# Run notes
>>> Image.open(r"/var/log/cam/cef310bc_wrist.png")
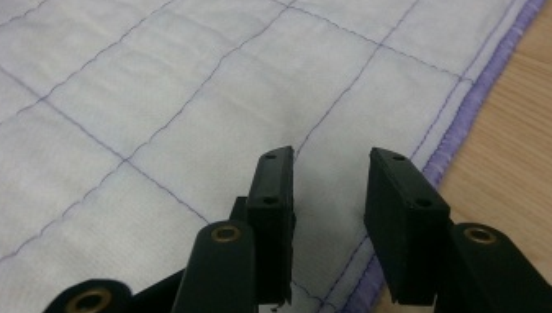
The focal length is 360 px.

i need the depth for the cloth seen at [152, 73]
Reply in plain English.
The depth of the cloth seen at [152, 73] is 0.150 meters.
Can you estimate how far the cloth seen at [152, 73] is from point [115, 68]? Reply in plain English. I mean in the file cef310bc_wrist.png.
Straight-line distance, point [115, 68] to the cloth seen at [152, 73]: 0.017 meters.
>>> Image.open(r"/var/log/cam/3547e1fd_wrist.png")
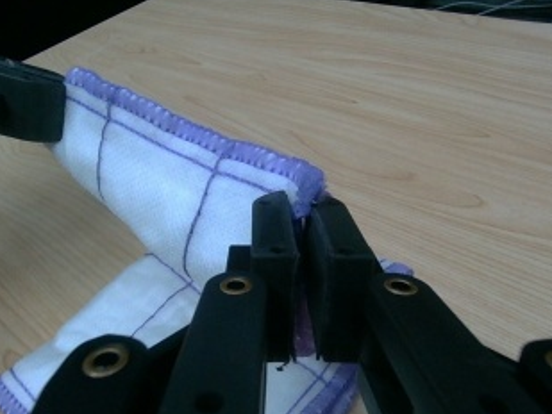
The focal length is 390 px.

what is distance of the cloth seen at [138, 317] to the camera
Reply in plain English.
The cloth seen at [138, 317] lies at roughly 0.194 meters from the camera.
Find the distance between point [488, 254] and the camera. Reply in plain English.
From the lens, point [488, 254] is about 0.204 meters away.
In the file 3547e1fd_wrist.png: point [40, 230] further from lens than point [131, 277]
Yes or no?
Yes
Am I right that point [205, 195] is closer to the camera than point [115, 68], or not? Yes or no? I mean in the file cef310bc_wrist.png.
Yes
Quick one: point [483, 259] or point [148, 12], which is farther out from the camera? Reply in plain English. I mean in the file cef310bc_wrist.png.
Out of point [148, 12] and point [483, 259], the one further from the camera is point [148, 12].
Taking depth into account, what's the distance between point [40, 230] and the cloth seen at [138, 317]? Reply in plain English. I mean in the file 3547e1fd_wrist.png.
From point [40, 230] to the cloth seen at [138, 317] it is 0.115 meters.
